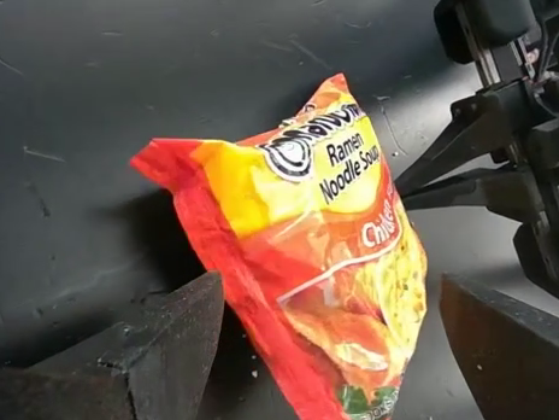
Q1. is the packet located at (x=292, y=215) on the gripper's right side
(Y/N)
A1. N

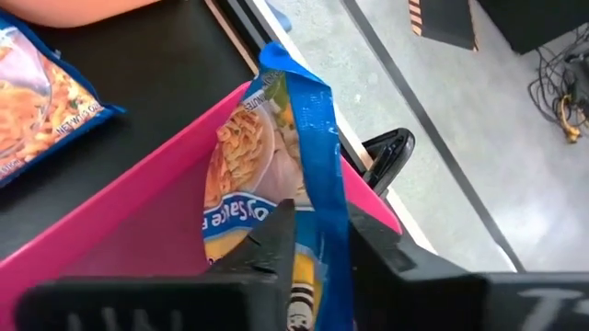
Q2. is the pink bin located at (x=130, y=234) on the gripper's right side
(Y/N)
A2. N

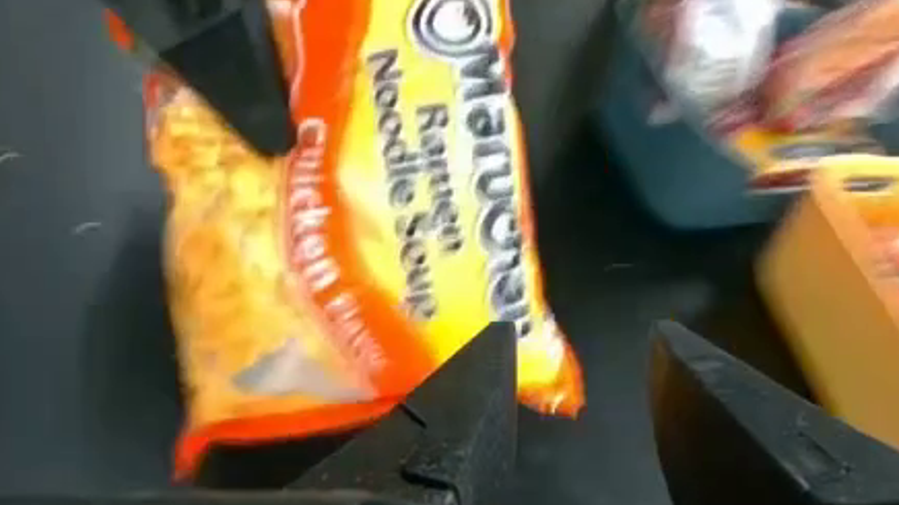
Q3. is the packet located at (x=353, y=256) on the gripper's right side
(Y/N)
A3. N

